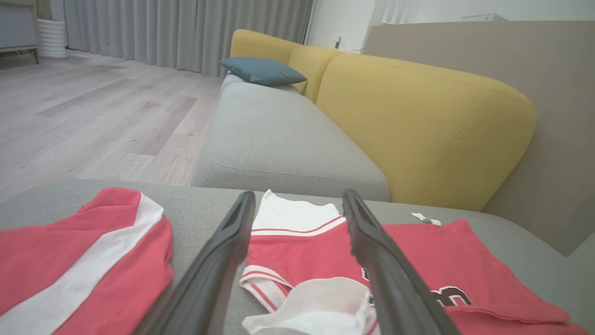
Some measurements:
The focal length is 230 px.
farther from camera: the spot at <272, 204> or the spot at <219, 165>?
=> Looks like the spot at <219, 165>.
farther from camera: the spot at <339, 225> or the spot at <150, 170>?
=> Looks like the spot at <150, 170>.
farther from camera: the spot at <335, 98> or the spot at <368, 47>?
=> Looks like the spot at <368, 47>.
